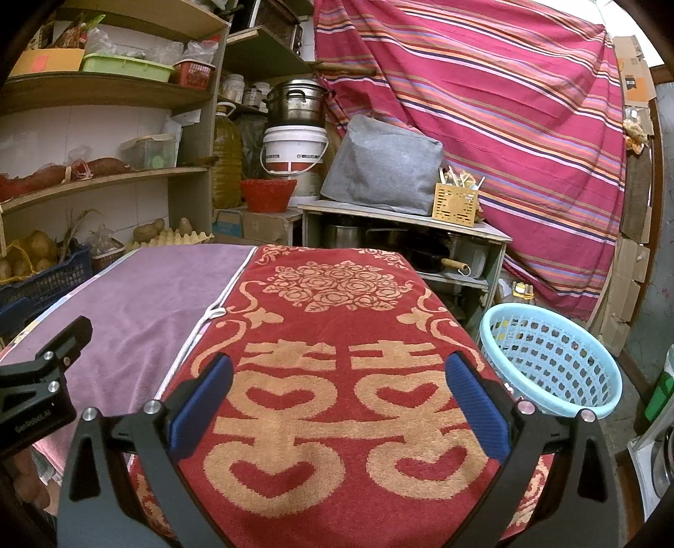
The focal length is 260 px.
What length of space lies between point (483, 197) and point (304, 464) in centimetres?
121.1

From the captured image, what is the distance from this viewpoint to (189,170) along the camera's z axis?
0.734 m

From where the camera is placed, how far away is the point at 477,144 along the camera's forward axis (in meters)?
0.936

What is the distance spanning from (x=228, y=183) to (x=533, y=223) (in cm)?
142.1

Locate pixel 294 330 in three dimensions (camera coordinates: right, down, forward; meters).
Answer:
(-0.052, 0.064, 0.301)

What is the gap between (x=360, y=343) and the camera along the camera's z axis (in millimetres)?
285

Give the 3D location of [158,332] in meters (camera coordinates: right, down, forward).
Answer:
(-0.221, 0.068, 0.258)

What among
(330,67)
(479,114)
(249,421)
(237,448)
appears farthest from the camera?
(330,67)

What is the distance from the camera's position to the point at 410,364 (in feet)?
0.826

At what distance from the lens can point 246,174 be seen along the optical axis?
1140 mm

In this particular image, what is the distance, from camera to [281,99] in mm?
920

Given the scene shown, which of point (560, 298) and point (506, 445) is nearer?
point (506, 445)

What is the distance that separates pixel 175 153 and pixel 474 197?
3.427ft

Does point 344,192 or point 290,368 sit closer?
point 290,368

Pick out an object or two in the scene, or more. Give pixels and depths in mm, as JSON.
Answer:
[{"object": "big striped cloth", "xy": [485, 106], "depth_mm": 879}, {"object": "red towel", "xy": [337, 295], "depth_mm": 393}]

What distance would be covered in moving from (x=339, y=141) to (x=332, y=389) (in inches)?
49.06

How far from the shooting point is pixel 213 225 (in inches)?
36.03

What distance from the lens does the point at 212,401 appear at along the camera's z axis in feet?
0.279
